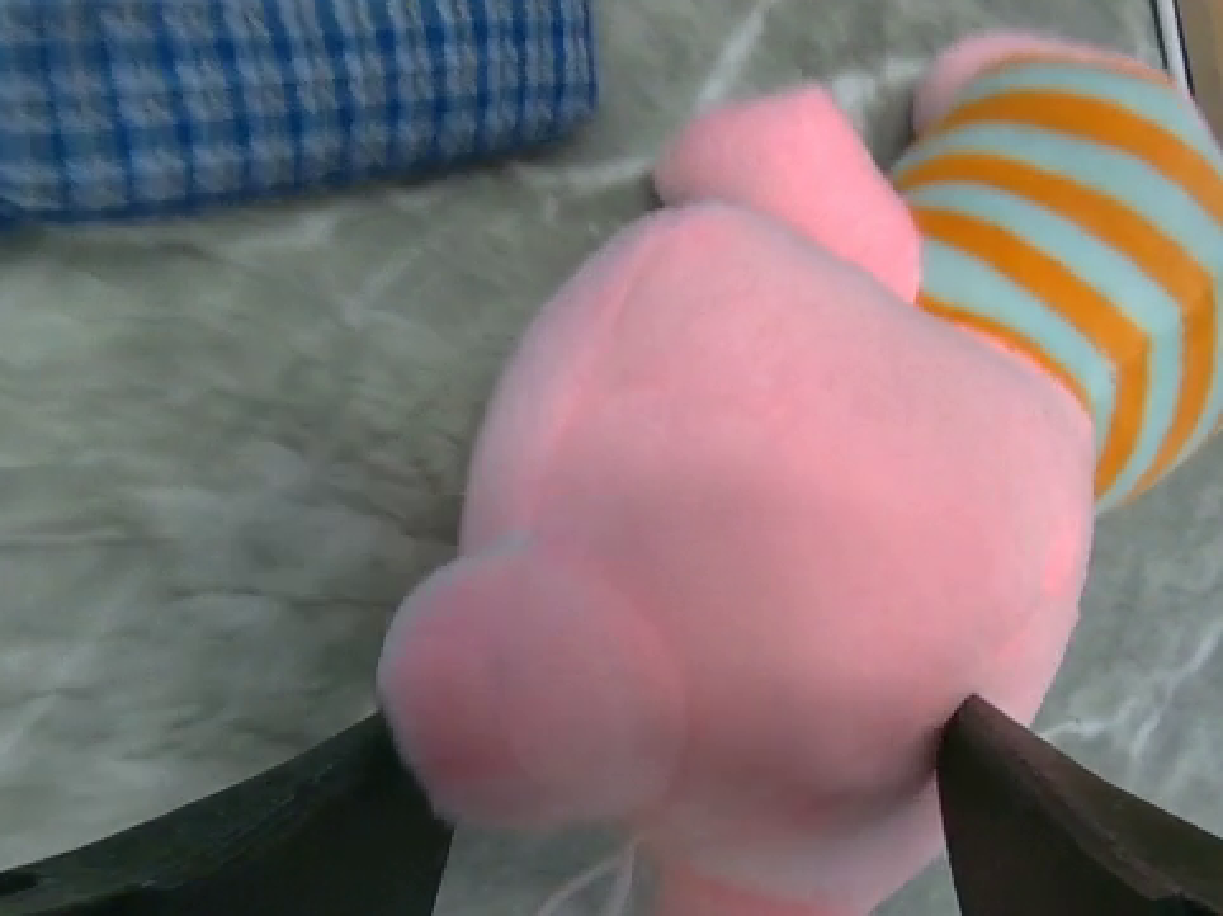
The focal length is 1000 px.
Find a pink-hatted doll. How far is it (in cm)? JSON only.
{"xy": [803, 450], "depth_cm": 12.2}
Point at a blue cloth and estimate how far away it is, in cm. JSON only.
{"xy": [54, 102], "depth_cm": 11.8}
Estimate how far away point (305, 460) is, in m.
0.162
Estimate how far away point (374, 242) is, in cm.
16.2
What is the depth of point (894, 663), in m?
0.124
